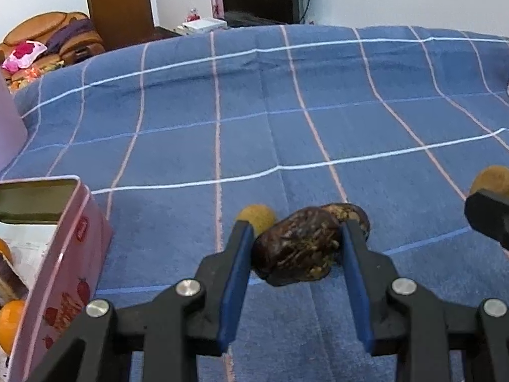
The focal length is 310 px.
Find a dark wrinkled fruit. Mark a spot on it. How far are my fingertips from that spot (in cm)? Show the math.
Where the fingertips would meet: at (295, 231), depth ≈ 13.1 cm
Dark wrinkled fruit: at (300, 248), depth ≈ 10.2 cm
Ahead = object depth - fingertip depth = 10.2 - 13.1 = -2.9 cm
Right of the fingertips ≈ 0.2 cm
Down from the fingertips ≈ -0.1 cm
Total distance = sqrt(ahead^2 + right^2 + down^2) = sqrt((-2.9)^2 + 0.2^2 + (-0.1)^2) = 2.9 cm
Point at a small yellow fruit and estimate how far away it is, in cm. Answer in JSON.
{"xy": [261, 216], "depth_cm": 17.7}
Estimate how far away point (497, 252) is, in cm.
16.3
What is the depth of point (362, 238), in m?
0.103
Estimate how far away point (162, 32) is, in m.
3.723
